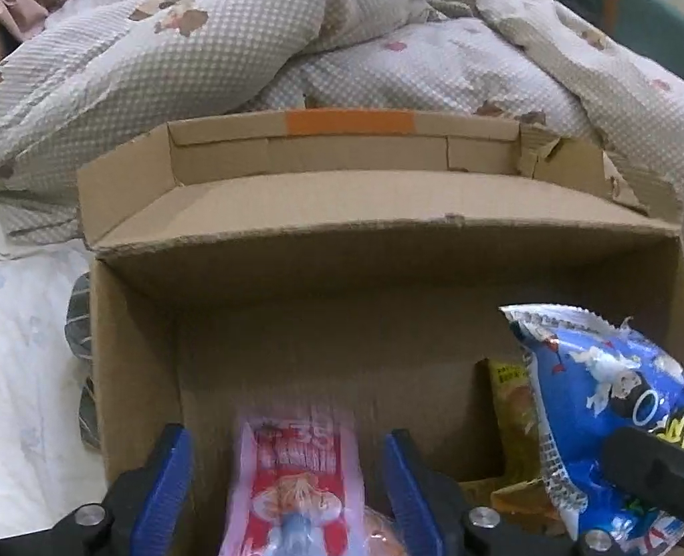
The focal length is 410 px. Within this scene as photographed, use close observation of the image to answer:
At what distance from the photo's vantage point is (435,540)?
2.65 inches

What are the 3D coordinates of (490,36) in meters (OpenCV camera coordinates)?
(0.203, -0.320, 0.451)

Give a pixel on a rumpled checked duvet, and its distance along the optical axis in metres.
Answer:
(284, 49), 0.314 metres

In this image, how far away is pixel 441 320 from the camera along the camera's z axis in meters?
0.24

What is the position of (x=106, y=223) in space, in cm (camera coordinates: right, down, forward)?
(-8.5, -2.3, 13.3)

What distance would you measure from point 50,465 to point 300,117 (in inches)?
11.82

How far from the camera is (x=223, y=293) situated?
0.606ft

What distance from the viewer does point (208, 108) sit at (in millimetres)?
312

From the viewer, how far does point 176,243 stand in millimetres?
122

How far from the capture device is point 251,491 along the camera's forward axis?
0.16m

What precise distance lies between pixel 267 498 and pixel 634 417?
148 mm

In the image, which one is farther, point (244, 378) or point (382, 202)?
point (244, 378)

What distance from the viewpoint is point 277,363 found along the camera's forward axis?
21.5 cm

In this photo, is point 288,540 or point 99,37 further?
point 99,37

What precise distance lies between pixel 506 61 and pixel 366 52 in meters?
0.17

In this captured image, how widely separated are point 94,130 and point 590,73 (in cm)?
48.5

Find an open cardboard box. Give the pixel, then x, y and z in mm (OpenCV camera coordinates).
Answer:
[137, 436], at (-73, 56, 127)

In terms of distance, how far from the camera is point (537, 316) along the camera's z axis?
5.23 inches

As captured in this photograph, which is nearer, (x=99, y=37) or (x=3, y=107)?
(x=3, y=107)
